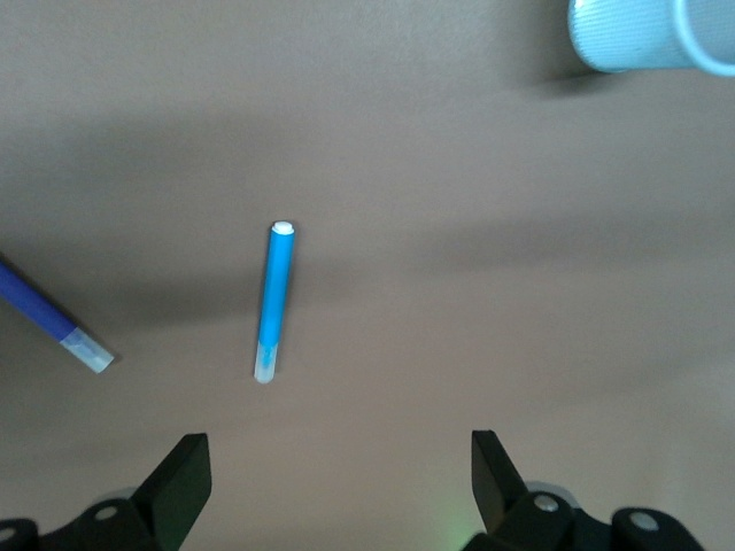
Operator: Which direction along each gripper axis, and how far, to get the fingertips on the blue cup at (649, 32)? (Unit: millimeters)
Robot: 156 millimeters to the right, 178 millimeters up, 83 millimeters forward.
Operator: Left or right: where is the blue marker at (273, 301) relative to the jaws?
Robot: Left.
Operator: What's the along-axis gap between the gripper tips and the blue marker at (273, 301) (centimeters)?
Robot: 16.8 centimeters.
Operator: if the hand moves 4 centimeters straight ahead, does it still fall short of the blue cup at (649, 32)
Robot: Yes.
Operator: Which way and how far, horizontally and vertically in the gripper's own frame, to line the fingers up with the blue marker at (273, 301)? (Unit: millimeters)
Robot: 58 millimeters to the left, 23 millimeters up.
